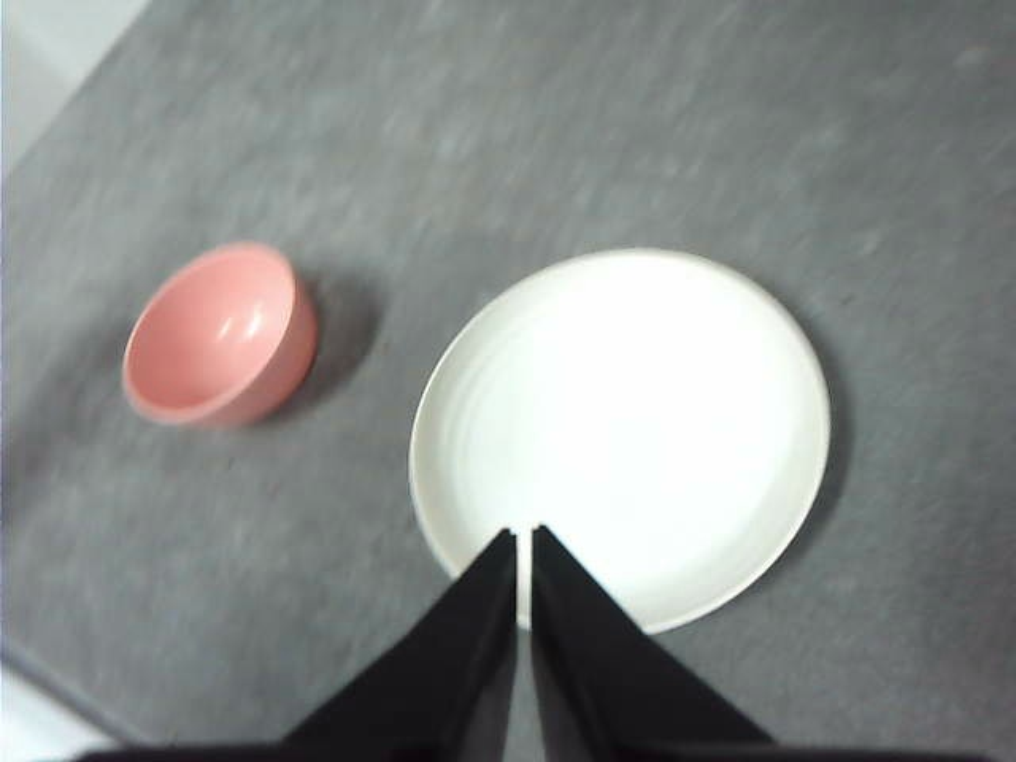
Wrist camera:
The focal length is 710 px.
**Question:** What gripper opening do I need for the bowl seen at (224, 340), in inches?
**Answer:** 4.7 in

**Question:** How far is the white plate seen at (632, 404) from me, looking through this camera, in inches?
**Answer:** 14.5 in

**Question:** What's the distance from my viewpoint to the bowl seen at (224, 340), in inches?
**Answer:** 19.0 in

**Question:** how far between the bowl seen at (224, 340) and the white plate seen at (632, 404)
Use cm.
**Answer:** 28.3 cm

